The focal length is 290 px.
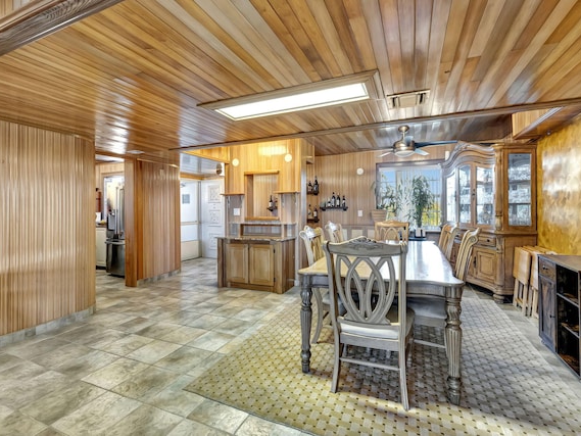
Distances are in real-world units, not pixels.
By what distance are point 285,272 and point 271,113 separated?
2.66m

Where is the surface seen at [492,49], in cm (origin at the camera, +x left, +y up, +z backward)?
(-123, 102, -169)

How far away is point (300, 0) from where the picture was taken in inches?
52.6

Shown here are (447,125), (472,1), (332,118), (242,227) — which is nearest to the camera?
(472,1)

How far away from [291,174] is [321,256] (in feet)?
6.19

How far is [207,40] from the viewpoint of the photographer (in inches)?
64.6

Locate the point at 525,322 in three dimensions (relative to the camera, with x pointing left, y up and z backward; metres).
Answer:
(-2.69, -1.19, -3.18)

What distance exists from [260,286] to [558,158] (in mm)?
4246

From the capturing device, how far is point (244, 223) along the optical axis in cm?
509

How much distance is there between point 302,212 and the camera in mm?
4980

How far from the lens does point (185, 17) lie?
1455mm

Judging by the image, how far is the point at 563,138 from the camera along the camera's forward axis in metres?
3.05

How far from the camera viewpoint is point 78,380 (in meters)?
2.28

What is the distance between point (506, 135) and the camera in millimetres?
4266

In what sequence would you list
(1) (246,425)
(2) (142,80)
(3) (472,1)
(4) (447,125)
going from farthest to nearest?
(4) (447,125) → (2) (142,80) → (1) (246,425) → (3) (472,1)

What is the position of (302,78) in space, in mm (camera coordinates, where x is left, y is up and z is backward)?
(-92, 1025, -2094)

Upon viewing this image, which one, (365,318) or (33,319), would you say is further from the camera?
(33,319)

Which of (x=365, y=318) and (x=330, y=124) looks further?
(x=330, y=124)

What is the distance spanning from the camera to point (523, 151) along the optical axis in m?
3.67

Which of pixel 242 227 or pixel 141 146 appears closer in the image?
pixel 141 146

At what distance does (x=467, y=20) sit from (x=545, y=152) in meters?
3.00

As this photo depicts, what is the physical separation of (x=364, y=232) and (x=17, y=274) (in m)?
5.32

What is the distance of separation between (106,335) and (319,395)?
2.45 meters
